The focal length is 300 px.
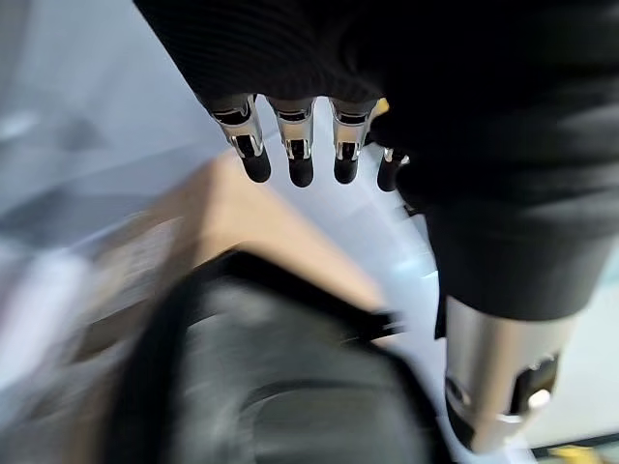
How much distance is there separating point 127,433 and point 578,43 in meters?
0.198

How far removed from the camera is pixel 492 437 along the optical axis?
0.077 meters

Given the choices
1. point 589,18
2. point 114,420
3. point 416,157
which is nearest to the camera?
point 589,18

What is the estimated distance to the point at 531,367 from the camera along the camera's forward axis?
6.5 centimetres

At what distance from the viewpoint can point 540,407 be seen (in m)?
0.072

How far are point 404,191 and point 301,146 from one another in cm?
11.6

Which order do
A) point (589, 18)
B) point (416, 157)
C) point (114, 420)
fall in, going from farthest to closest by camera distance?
1. point (114, 420)
2. point (416, 157)
3. point (589, 18)

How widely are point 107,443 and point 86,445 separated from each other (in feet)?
0.047

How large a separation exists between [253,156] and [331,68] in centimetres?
10.3

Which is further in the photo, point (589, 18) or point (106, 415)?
point (106, 415)

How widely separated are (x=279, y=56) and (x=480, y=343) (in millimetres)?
78

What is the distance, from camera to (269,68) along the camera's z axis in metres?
0.075

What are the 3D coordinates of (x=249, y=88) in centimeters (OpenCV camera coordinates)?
(-1.9, -4.5, 8.5)

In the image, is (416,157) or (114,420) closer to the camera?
(416,157)

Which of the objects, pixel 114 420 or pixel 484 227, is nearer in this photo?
pixel 484 227

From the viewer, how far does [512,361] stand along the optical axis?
64 millimetres

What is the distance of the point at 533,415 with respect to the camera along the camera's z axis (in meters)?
0.073

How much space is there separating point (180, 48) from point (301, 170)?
114mm

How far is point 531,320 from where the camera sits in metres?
0.058

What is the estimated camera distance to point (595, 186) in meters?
0.046

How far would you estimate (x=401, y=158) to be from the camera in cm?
14.9

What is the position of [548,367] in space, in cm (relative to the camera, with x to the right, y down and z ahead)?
(5.0, 2.6, 6.5)

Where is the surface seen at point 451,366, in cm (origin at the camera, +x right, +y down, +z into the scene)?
(3.4, 2.9, 7.6)
